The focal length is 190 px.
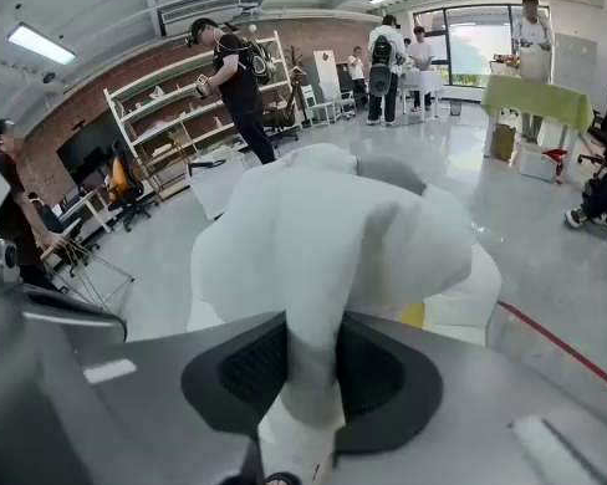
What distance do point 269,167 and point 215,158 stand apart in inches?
46.89

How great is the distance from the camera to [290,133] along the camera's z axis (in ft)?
10.200

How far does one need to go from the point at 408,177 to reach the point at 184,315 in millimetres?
1255

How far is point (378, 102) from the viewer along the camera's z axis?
226.9cm

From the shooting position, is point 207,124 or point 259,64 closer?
point 259,64

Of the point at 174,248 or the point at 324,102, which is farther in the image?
the point at 324,102

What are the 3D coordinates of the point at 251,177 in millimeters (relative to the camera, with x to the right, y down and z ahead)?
(-159, -195, 541)

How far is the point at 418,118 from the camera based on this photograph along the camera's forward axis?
2.419m

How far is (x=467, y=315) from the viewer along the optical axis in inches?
14.54

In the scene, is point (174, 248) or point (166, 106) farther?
point (166, 106)

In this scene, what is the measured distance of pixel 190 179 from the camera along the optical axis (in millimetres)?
1310

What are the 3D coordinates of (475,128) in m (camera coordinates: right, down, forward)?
(2.399, -1.538, 1.717)

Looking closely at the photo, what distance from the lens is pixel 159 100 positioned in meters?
2.059

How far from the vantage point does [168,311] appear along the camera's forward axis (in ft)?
3.306

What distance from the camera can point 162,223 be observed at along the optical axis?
6.521 ft

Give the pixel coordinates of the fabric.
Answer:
[324, 240]

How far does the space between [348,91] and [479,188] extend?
12.221 feet

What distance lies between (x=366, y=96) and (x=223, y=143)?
11.202 feet
